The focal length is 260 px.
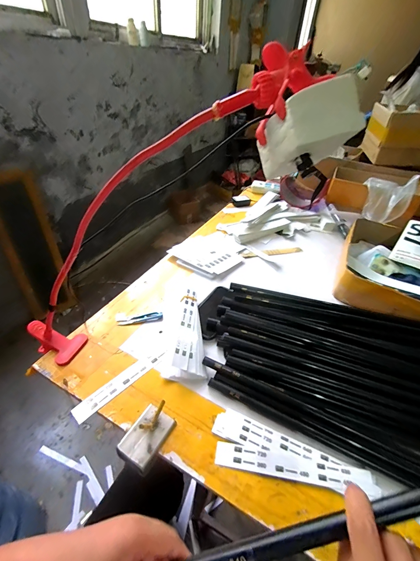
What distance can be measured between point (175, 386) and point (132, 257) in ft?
4.805

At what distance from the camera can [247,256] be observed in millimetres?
826

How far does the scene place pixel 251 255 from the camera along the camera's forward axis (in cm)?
83.1

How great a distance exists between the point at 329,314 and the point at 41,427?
1161 millimetres

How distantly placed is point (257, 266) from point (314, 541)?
0.635 metres

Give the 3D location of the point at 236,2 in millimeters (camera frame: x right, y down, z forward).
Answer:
(204, -2138, 2021)

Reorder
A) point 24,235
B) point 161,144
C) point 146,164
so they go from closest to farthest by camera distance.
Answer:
point 161,144 < point 24,235 < point 146,164

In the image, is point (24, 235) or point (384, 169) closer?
point (384, 169)

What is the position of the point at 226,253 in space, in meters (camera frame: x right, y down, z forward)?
(0.051, -0.082, 0.814)

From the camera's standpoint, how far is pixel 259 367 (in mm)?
516

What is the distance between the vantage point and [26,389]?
114.3 centimetres

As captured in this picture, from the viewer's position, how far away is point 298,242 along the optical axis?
0.904 m

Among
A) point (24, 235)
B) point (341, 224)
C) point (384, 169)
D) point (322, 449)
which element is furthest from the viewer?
point (24, 235)

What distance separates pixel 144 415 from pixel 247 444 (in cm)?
17.7

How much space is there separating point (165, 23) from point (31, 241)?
195.0 cm

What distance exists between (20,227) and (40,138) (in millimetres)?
443

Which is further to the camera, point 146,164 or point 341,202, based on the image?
point 146,164

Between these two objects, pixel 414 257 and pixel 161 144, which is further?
pixel 414 257

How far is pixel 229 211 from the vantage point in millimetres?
1049

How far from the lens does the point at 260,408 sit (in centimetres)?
47.1

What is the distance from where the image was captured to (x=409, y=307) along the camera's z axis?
60.5cm

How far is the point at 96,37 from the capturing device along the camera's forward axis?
1.320 metres

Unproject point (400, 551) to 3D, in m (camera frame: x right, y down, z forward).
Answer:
(0.139, 0.197, 0.192)
